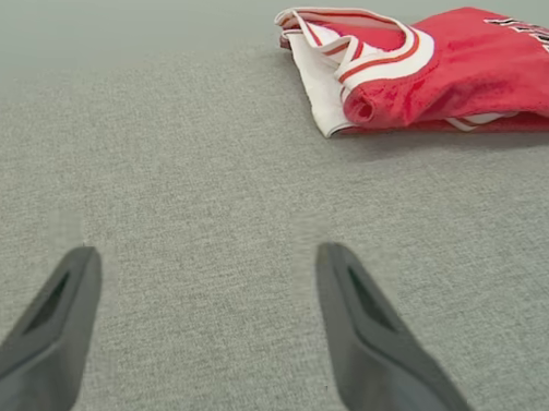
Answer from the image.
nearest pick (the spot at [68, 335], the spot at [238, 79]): The spot at [68, 335].
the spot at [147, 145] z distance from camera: 0.313 metres.
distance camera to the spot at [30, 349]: 0.076 metres.
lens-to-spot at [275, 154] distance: 0.308 metres.
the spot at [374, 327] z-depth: 0.089 metres.
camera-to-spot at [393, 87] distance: 0.293 metres.
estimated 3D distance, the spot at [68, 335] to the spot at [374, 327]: 0.049 metres.
